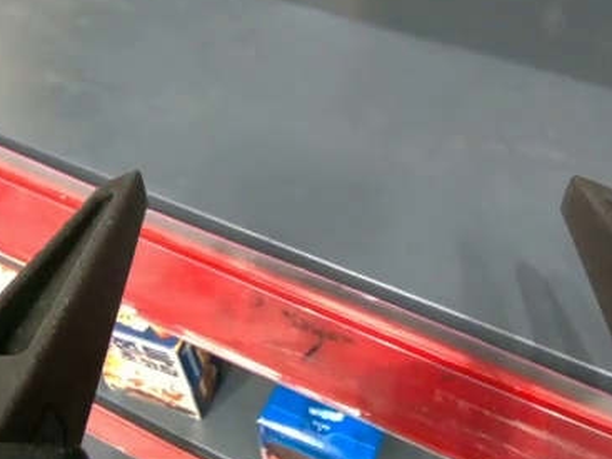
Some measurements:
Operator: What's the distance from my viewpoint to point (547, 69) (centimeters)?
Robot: Estimated at 23.9 centimeters.
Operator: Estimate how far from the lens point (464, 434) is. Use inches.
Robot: Around 6.7 inches.
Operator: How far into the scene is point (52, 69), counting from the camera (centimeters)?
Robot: Approximately 23.6 centimeters.
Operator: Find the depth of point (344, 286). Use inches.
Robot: Around 7.0 inches.
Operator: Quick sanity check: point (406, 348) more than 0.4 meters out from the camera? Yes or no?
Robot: No.
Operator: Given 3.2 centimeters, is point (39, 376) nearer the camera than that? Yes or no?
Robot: No.
